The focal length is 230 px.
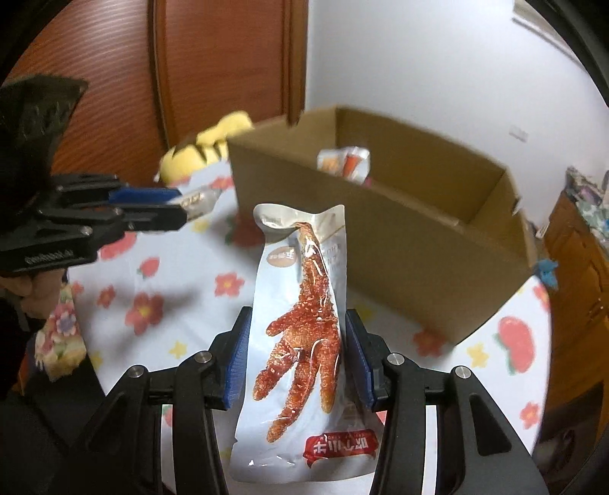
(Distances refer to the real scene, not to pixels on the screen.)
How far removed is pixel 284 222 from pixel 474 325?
181 millimetres

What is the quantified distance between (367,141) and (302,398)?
1.266 ft

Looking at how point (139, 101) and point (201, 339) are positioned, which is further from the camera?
point (139, 101)

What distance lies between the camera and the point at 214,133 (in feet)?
2.11

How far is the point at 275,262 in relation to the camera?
13.9 centimetres

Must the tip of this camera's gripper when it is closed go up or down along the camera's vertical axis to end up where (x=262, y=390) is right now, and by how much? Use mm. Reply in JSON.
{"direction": "down", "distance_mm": 21}

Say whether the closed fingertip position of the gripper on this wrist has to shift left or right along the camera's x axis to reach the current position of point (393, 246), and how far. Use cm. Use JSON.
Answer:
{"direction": "right", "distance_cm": 7.2}

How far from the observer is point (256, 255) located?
274 millimetres

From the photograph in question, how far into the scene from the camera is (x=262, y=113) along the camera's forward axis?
3.396 ft

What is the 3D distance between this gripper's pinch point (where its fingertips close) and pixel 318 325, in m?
0.02

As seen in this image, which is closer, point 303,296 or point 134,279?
point 303,296

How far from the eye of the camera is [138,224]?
12.0 cm

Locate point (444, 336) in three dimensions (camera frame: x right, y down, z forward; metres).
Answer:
(0.143, 0.082, 0.185)

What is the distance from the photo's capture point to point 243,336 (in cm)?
9.4

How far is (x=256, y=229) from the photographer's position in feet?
1.00

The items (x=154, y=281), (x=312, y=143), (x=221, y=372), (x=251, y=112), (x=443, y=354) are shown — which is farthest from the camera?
(x=251, y=112)

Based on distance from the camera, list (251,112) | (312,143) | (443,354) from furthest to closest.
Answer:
(251,112) → (312,143) → (443,354)

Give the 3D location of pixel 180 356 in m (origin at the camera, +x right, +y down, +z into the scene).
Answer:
(-0.111, 0.098, 0.184)

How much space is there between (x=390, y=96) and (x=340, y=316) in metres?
2.09

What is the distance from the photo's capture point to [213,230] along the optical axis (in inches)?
12.05

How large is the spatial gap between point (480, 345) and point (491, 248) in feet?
0.48

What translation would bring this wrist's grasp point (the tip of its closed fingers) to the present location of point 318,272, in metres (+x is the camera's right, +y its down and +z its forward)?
(0.010, -0.025, 0.000)

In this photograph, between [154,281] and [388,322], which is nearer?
[388,322]

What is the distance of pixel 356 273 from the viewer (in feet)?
0.72

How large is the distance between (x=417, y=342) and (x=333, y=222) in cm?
14.9

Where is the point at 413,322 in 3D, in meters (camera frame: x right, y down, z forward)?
(0.114, 0.070, 0.205)
